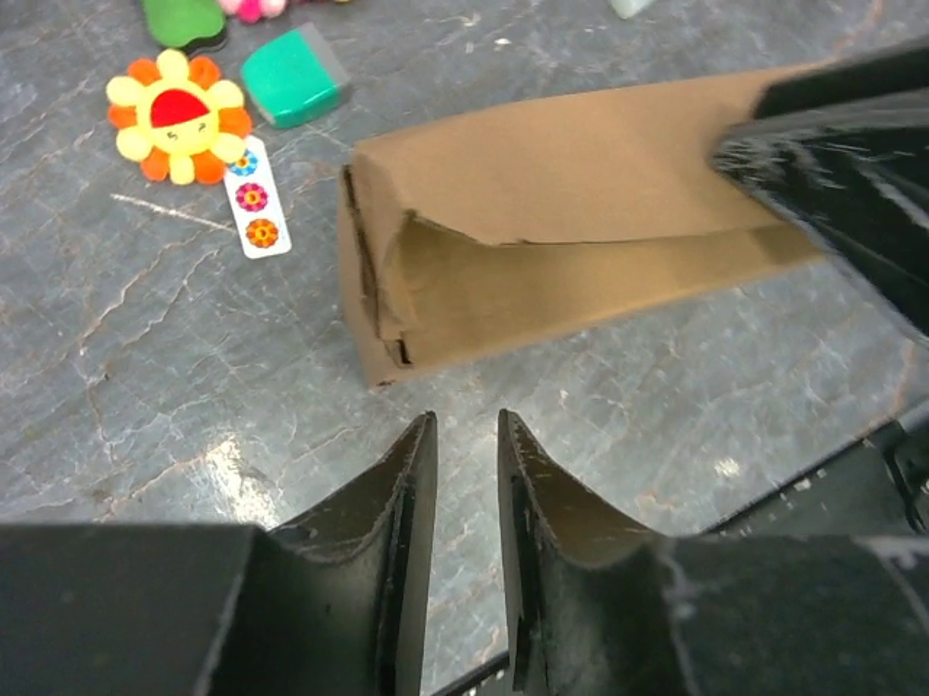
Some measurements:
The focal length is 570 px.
> So if the arm pushes the gripper 10 centimeters forward, do the fingertips end up past the teal block at [295, 79] or not? True or false?
False
> To come in line with the stationary gripper, must the teal block at [295, 79] move to the left? True or false?
False
> Relative to the photo, should the plain brown corrugated cardboard box at [501, 228] be pushed down or up so it arrives at the teal block at [295, 79]?
Up
> gripper goes 1 centimeter forward, fingertips past the plain brown corrugated cardboard box at [501, 228]? True or false?
False
> Looking at this image, is the teal block at [295, 79] placed to the right or the left of the plain brown corrugated cardboard box at [501, 228]?
Left
